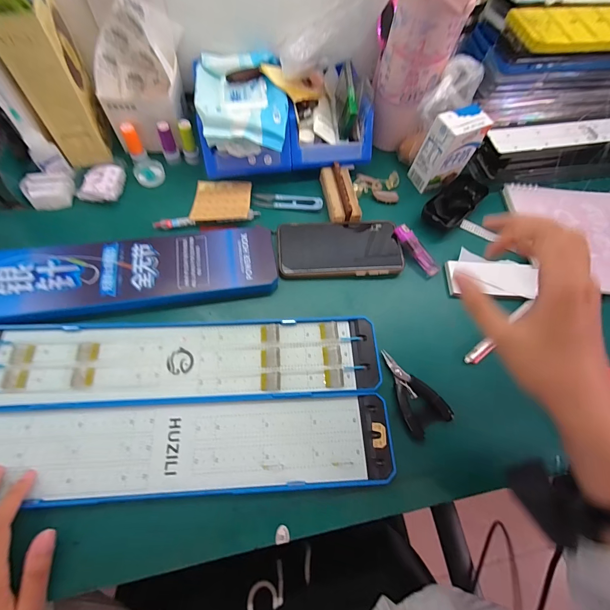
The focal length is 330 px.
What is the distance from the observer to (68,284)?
14.76 inches

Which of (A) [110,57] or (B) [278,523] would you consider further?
(A) [110,57]

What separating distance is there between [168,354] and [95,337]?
0.09 metres

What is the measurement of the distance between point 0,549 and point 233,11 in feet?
2.17

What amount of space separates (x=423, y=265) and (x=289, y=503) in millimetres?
326

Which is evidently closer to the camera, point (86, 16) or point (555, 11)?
point (86, 16)

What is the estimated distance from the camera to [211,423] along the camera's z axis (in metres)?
0.35

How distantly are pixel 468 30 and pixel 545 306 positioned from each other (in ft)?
1.55

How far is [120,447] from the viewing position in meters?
0.33

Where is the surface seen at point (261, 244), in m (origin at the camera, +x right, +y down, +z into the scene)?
(-0.057, -0.079, 0.422)

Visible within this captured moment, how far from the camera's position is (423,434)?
359mm

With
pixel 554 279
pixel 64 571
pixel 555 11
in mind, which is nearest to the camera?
pixel 554 279

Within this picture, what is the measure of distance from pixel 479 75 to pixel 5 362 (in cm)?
67.9

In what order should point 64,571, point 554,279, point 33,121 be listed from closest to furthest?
point 554,279 < point 64,571 < point 33,121

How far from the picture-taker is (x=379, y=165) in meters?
0.54

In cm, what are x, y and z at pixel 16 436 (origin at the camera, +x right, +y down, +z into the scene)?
(-29.2, 13.2, 32.8)

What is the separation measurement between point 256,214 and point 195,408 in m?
0.27

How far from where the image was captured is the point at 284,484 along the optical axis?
1.081ft

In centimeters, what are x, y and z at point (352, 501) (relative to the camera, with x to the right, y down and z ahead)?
(4.6, 19.5, 33.4)

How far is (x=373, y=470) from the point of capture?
34.1cm

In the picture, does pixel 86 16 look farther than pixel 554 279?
Yes

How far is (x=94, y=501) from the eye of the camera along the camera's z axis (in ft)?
1.04

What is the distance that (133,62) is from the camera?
460mm
